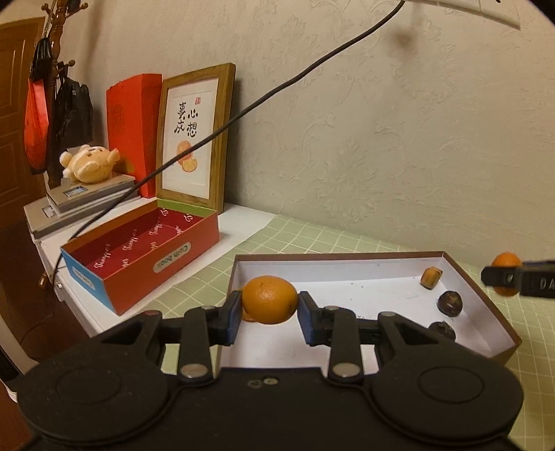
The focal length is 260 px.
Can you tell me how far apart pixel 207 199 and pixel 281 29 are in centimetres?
42.5

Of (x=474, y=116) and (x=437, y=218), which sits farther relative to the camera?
(x=437, y=218)

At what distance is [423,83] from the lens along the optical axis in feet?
1.11

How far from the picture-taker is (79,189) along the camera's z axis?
573mm

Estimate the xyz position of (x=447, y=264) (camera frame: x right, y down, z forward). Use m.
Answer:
(0.277, 0.044, 0.336)

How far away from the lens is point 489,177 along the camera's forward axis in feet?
1.10

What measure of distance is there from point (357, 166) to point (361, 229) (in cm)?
13.2

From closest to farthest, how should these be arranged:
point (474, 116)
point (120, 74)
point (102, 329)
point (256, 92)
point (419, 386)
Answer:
point (419, 386)
point (102, 329)
point (474, 116)
point (256, 92)
point (120, 74)

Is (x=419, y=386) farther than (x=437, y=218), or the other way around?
(x=437, y=218)

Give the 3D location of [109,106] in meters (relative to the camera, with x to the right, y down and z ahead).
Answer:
(-0.536, -0.428, 0.649)

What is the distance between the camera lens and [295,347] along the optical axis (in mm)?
261

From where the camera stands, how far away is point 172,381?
5.6cm

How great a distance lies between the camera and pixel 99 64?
77.9 cm

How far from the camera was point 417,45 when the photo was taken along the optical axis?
30.9 centimetres

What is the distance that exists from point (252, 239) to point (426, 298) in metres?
0.32

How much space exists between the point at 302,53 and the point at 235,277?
44.4 centimetres

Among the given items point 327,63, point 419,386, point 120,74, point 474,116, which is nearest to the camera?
point 419,386

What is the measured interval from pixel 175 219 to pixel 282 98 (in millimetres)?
335

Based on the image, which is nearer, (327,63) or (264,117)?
(327,63)

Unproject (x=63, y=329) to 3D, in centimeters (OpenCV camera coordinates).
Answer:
(-94.9, 42.4, 83.8)

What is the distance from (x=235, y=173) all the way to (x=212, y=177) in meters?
0.08

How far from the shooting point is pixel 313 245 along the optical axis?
0.46 metres

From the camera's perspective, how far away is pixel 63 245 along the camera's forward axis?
331 millimetres
